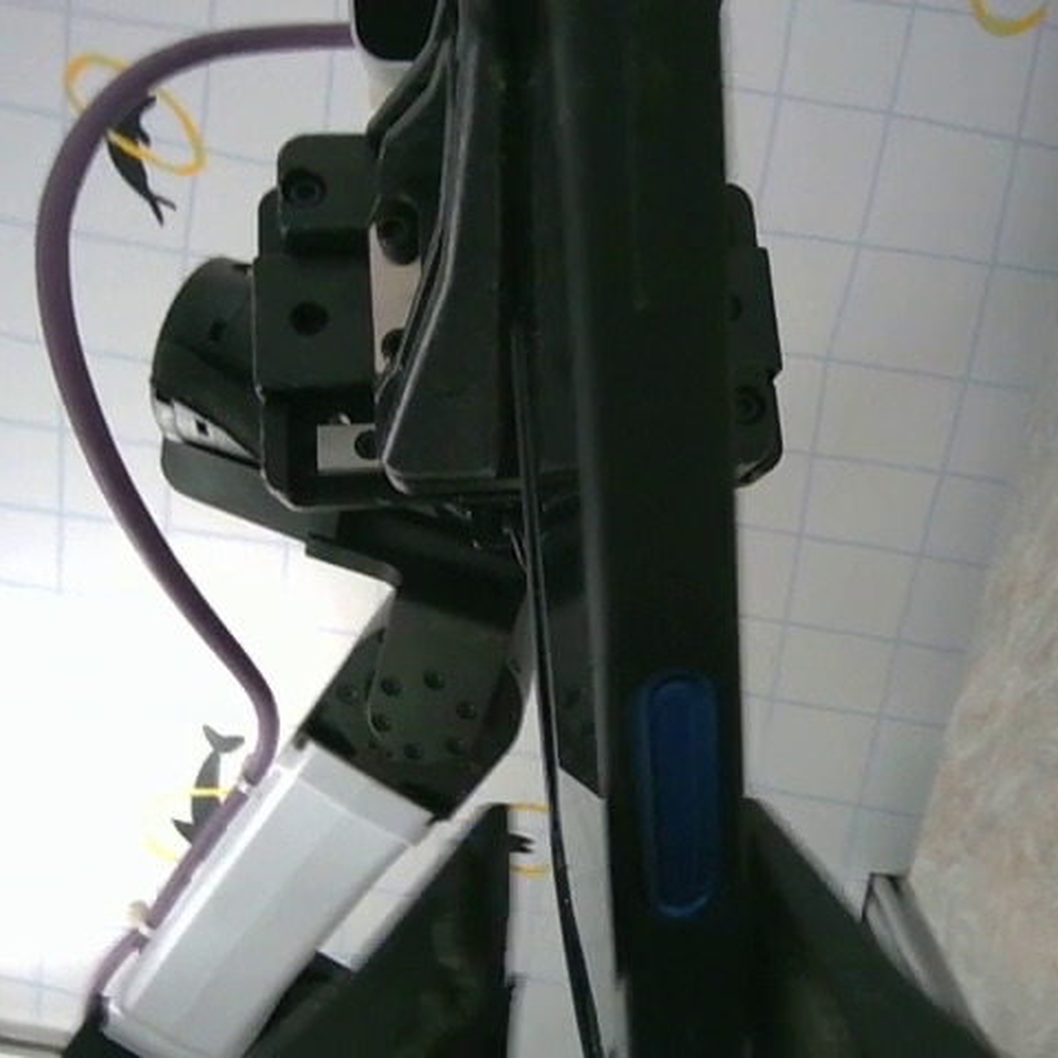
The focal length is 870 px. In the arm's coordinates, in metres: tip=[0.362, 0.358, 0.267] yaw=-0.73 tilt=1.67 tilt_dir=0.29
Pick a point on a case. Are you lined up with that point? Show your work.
Case: pixel (631, 441)
Going straight down, the gripper lands: right of the image
Gap right in the image ~ 0.036 m, ignoring height (the point only appears left of the landing spot because of the viewpoint)
Gap up in the image ~ -0.040 m
Image right, in the arm's axes = (cos(yaw), sin(yaw)) = (cos(-0.73), sin(-0.73)) = (0.745, -0.667)
Image up, in the arm's axes = (-sin(yaw), cos(yaw)) = (0.667, 0.745)
Move = gap right * image right + gap up * image up = 0.036 * (0.745, -0.667) + (-0.040) * (0.667, 0.745) = (0.000, -0.054) m
Goal = tip + move = (0.362, 0.358) + (0.000, -0.054) = (0.362, 0.304) m
Distance to move = sqrt(0.000**2 + (-0.054)**2) = 0.054 m
Lined up (within 0.02 m)? 0.054 >= 0.02, so no
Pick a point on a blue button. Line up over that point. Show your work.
Blue button: pixel (682, 794)
Going straight down, the gripper lands: right of the image
Gap right in the image ~ 0.012 m, ignoring height (the point only appears left of the landing spot because of the viewpoint)
Gap up in the image ~ -0.031 m
Image right, in the arm's axes = (cos(yaw), sin(yaw)) = (cos(-0.73), sin(-0.73)) = (0.745, -0.667)
Image up, in the arm's axes = (-sin(yaw), cos(yaw)) = (0.667, 0.745)
Move = gap right * image right + gap up * image up = 0.012 * (0.745, -0.667) + (-0.031) * (0.667, 0.745) = (-0.012, -0.031) m
Goal = tip + move = (0.362, 0.358) + (-0.012, -0.031) = (0.350, 0.327) m
Distance to move = sqrt((-0.012)**2 + (-0.031)**2) = 0.033 m
Lined up before moving (within 0.02 m)? 0.033 >= 0.02, so no
